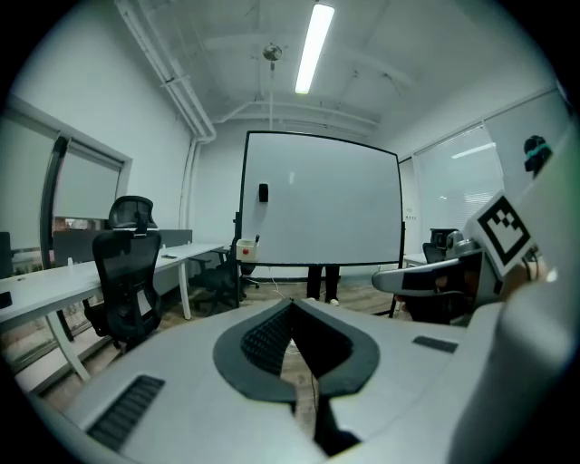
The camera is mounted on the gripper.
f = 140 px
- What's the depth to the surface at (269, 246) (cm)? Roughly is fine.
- Estimated at 83 cm.
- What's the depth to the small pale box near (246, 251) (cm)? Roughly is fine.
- Estimated at 71 cm.
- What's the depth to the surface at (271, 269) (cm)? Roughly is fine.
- Estimated at 268 cm.
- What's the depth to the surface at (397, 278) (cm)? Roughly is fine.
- Estimated at 12 cm.
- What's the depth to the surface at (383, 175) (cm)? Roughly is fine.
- Estimated at 89 cm.
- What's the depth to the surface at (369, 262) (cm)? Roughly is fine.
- Estimated at 89 cm.
